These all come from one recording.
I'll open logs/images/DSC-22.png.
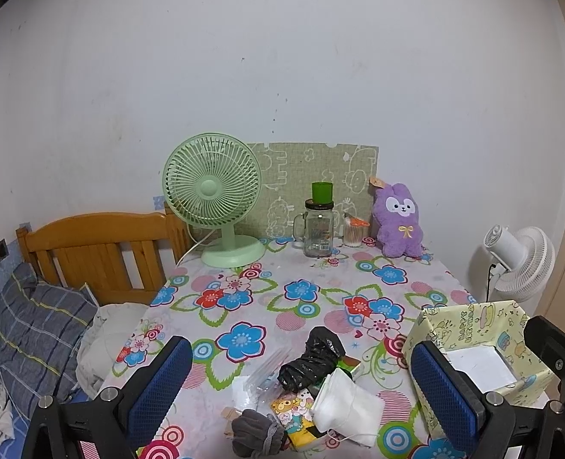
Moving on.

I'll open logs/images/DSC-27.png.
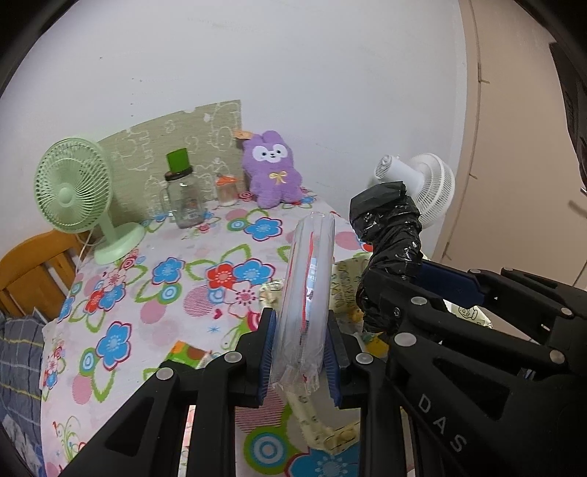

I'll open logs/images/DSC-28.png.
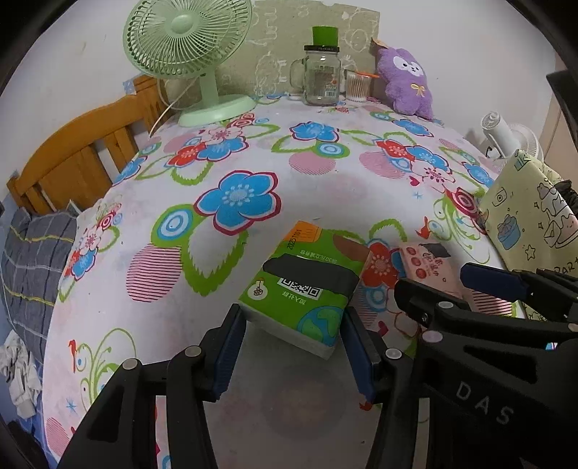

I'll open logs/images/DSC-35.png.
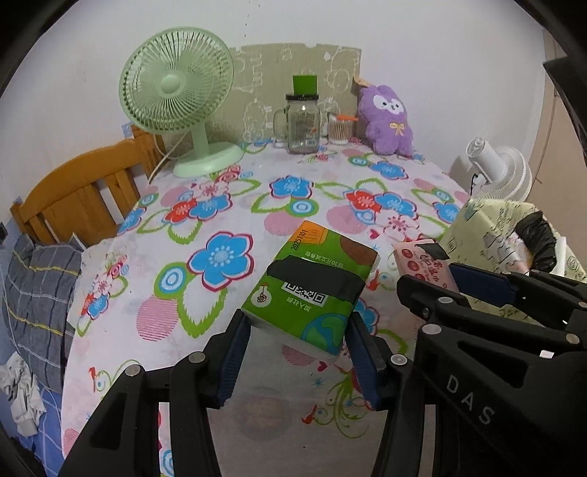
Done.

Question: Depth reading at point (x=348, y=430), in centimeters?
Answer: 13.2 cm

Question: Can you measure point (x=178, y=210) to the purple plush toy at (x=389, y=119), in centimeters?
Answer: 51.0 cm

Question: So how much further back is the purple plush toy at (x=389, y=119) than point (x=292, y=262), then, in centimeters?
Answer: 32.1 cm

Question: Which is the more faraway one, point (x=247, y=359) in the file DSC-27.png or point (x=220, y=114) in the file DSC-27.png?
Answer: point (x=220, y=114) in the file DSC-27.png

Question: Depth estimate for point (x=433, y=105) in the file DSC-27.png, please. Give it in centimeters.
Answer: 68.2 cm

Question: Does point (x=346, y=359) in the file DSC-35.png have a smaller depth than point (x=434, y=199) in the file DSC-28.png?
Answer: yes

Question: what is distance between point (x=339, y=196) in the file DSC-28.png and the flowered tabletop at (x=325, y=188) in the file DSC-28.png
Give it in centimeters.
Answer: 1.8 cm

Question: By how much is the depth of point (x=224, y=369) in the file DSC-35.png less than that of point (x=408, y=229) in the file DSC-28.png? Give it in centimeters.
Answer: 10.2 cm

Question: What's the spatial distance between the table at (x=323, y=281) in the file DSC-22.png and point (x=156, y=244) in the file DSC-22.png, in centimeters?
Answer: 56.8 cm

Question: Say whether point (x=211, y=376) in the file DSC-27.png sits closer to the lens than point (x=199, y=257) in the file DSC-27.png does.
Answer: yes

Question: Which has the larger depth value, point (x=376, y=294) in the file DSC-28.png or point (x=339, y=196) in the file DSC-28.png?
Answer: point (x=339, y=196) in the file DSC-28.png

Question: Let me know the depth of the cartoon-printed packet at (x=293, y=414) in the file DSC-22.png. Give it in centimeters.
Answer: 24.5 cm

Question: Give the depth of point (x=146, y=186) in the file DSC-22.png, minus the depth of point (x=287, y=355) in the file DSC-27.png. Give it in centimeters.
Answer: 66.0 cm

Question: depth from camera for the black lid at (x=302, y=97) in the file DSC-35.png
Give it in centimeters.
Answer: 38.1 cm

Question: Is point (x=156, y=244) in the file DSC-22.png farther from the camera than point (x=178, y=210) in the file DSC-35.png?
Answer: yes

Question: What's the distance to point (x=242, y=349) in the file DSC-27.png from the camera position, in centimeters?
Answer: 8.4 cm

